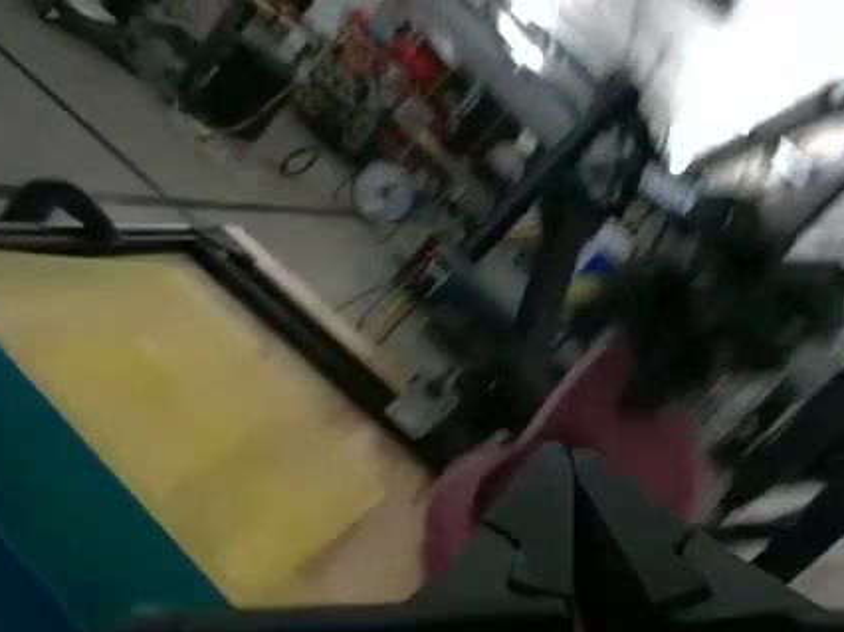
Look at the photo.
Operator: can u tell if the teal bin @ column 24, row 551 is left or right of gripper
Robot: left
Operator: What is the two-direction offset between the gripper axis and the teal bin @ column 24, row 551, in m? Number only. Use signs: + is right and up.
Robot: [-0.261, -0.145]
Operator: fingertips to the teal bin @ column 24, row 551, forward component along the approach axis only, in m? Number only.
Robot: 0.173
